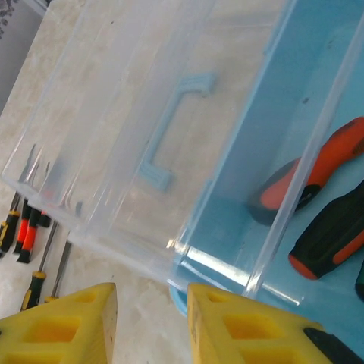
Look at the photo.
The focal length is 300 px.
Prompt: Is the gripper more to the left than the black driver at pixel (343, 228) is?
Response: Yes

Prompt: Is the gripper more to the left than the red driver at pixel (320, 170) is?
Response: Yes

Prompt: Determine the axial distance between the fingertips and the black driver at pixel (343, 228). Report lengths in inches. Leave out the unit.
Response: 3.2

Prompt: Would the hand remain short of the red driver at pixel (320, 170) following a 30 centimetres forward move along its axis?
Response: No

